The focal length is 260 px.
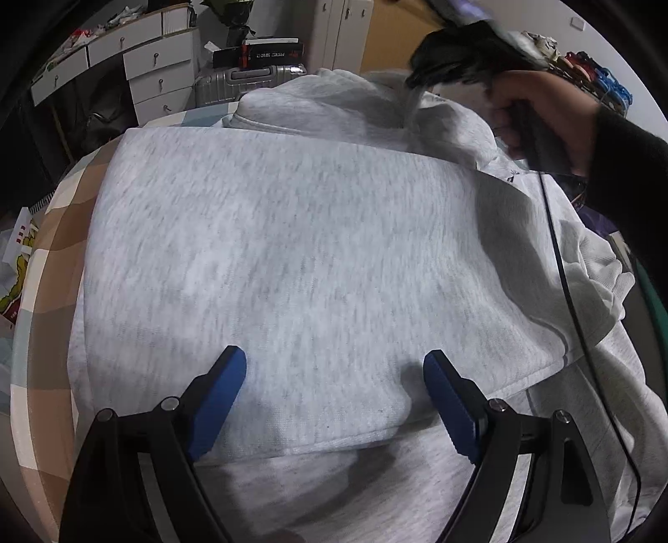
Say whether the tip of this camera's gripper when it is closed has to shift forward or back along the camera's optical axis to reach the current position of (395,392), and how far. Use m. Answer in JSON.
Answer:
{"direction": "back", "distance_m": 0.025}

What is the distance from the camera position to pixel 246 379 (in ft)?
0.333

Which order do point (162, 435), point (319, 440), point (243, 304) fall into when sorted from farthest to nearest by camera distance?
point (243, 304)
point (319, 440)
point (162, 435)

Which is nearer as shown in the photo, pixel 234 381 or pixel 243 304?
pixel 234 381

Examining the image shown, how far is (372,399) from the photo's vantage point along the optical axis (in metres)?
0.102

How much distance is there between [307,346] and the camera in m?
0.115

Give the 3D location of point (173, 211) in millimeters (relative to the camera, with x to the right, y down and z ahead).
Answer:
(-97, -44, 129)

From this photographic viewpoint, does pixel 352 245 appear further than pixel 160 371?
Yes

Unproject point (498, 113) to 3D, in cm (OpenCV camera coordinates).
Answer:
(13.2, -13.8, 14.1)

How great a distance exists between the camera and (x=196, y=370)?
9.8 cm

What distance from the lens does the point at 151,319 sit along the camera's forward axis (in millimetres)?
103

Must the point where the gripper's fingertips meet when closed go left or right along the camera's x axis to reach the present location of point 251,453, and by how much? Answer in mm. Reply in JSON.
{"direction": "left", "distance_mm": 32}

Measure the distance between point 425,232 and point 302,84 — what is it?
25.8cm

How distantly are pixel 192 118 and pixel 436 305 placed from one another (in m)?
0.339

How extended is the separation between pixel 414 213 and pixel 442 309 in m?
0.063

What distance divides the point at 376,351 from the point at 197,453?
89 mm

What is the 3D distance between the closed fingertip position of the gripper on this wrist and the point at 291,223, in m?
0.074

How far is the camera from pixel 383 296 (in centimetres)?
13.5

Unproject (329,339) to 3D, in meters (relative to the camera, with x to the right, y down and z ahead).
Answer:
(-0.002, 0.025, 0.118)

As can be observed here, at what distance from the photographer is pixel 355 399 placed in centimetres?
10.1

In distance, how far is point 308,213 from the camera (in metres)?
0.143

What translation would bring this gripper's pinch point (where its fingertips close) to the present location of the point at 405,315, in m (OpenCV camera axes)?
(0.038, -0.019, 0.002)

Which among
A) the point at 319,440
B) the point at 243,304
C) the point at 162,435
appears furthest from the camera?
the point at 243,304

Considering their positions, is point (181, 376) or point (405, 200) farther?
point (405, 200)

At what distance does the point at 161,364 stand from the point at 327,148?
0.161 m

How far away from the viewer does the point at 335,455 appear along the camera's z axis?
0.091 meters

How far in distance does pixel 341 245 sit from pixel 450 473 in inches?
5.34
